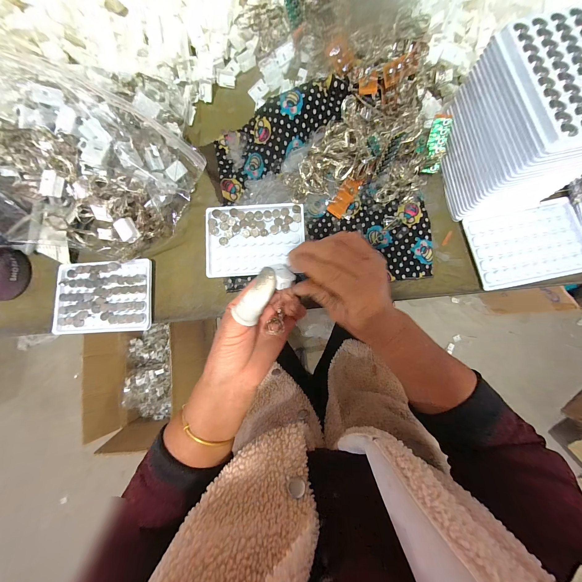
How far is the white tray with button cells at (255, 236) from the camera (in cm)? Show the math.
Edge pixels: (205, 240), (304, 240)
Actual size ~ 13.1 cm
Apparent size = 304 - 205 = 99 px
Focal length ~ 250 px
Depth = focal length * actual size / apparent size = 250 * 13.1 / 99 = 33.1 cm
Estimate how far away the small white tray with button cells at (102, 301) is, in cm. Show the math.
Edge pixels: (54, 300), (152, 300)
Actual size ~ 13.1 cm
Apparent size = 152 - 54 = 98 px
Depth = focal length * actual size / apparent size = 250 * 13.1 / 98 = 33.4 cm
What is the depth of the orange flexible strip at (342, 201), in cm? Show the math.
Edge pixels: (358, 180), (333, 216)
Actual size ~ 5.8 cm
Apparent size = sqrt((358 - 333)**2 + (216 - 180)**2) = 44 px
Depth = focal length * actual size / apparent size = 250 * 5.8 / 44 = 33.0 cm
